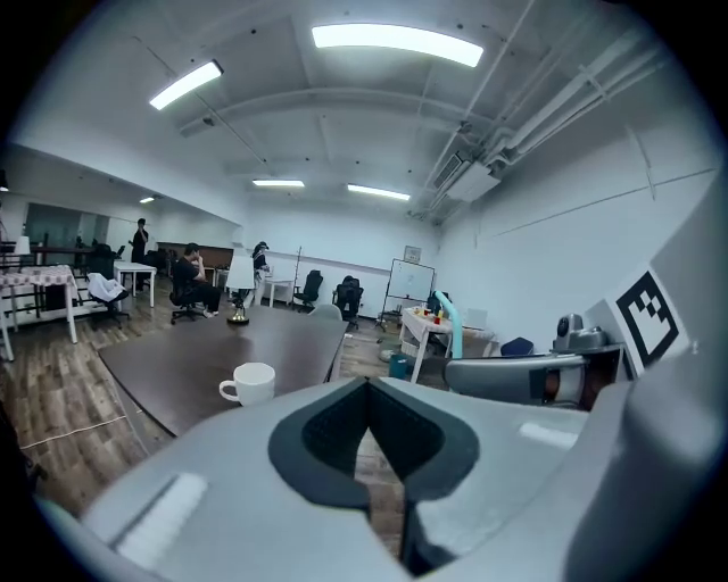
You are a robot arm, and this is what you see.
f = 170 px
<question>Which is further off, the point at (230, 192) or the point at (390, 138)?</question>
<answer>the point at (230, 192)</answer>
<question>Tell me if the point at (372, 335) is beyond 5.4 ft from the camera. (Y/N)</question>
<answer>Y</answer>
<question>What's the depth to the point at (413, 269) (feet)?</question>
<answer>around 12.9 ft</answer>
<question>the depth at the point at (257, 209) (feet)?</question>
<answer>around 13.7 ft</answer>
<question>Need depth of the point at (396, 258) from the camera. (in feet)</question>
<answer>around 14.1 ft</answer>
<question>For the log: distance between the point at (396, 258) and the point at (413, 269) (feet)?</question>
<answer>around 2.0 ft</answer>
